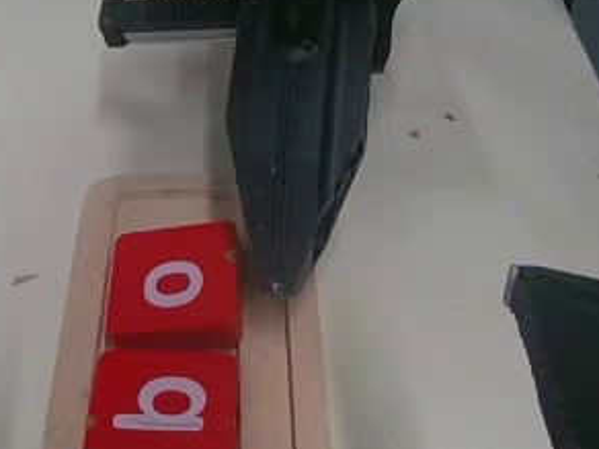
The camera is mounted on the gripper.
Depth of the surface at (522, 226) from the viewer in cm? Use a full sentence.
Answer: The surface at (522, 226) sits 23.4 cm from the camera.
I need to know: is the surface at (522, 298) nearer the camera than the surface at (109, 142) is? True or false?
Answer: true
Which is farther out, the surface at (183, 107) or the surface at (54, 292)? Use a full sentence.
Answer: From the camera's viewpoint, the farther of the surface at (183, 107) and the surface at (54, 292) is the surface at (183, 107).
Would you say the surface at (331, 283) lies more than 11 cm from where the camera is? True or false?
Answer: true
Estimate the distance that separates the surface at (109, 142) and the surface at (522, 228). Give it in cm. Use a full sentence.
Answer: The distance of the surface at (109, 142) from the surface at (522, 228) is about 12.4 cm.
